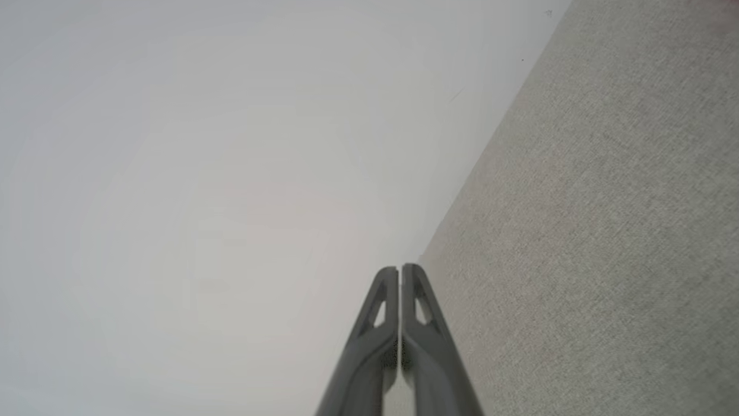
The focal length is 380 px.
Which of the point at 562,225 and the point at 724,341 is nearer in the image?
the point at 724,341

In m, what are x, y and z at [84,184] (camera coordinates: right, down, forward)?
(-0.410, -0.034, 0.558)

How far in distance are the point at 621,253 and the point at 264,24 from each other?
44.0cm

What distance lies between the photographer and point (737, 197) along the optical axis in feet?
0.459

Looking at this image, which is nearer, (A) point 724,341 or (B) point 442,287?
(A) point 724,341

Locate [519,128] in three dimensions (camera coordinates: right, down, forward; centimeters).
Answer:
(14.0, -7.3, 34.1)

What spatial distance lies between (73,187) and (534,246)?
0.624 m

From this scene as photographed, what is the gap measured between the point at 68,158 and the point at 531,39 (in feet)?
2.215

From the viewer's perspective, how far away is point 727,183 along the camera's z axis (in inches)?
5.72

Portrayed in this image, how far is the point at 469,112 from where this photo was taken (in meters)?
0.546

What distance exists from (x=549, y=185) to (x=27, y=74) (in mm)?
625

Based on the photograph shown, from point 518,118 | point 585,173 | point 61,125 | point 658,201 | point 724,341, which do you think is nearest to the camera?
point 724,341

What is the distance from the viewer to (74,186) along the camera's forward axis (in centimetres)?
55.8

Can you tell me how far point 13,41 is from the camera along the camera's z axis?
0.467m

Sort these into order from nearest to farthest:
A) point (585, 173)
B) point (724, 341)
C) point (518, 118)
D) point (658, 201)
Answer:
1. point (724, 341)
2. point (658, 201)
3. point (585, 173)
4. point (518, 118)

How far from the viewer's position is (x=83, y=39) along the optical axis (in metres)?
0.476

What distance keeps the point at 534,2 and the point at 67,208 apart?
2.405 ft

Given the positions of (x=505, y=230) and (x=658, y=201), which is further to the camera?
(x=505, y=230)

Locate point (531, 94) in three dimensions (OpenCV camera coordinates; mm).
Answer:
(154, -108, 349)

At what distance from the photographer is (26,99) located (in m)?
0.499

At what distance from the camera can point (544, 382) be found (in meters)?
0.204

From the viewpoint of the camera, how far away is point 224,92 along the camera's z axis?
0.489m

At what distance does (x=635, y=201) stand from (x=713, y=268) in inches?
2.09
